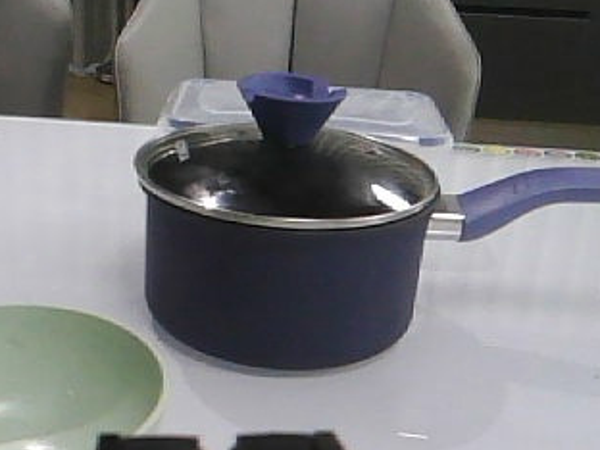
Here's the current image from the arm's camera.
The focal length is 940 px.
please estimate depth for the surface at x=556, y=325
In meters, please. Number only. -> 0.593
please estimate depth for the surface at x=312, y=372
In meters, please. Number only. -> 0.511
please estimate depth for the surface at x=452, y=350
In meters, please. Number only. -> 0.549
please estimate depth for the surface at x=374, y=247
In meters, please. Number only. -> 0.489
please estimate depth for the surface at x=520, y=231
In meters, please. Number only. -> 0.726
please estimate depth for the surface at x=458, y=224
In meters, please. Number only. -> 0.546
